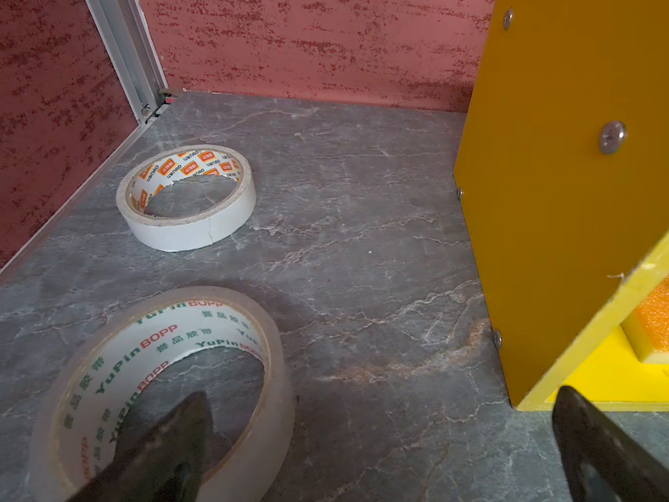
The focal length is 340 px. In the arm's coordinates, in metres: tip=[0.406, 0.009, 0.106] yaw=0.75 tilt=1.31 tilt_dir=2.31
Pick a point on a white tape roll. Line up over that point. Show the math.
White tape roll: pixel (192, 233)
Going straight down, the gripper lands at: (364, 498)
Gap right in the image ≈ -0.124 m
Gap up in the image ≈ 0.134 m
Image right, in the arm's axes = (cos(yaw), sin(yaw)) = (cos(0.75), sin(0.75)) = (0.732, 0.682)
Image up, in the arm's axes = (-sin(yaw), cos(yaw)) = (-0.682, 0.732)
Move = gap right × image right + gap up × image up = -0.124 × (0.732, 0.682) + 0.134 × (-0.682, 0.732) = (-0.182, 0.014) m
Goal = tip + move = (0.406, 0.009) + (-0.182, 0.014) = (0.224, 0.023) m
Length of the move = √((-0.182)² + 0.014²) = 0.183 m
Lined up already (within 0.02 m)? 0.183 ≥ 0.02, so no
